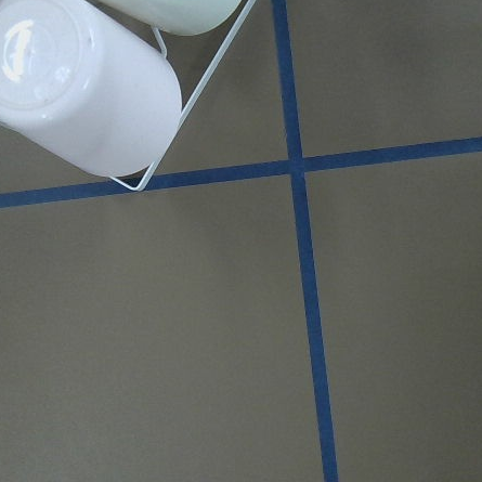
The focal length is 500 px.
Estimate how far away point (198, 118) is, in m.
0.350
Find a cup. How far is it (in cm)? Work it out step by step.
Position in the image: (67, 76)
Edges: (35, 141), (115, 21)
Size in pixels = sqrt((115 - 35)^2 + (141 - 21)^2) = 144 px
Actual size ≈ 6.2 cm
Depth = focal length * actual size / size in pixels = 500 * 6.2 / 144 = 21.5 cm
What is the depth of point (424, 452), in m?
0.344
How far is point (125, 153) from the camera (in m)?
0.247
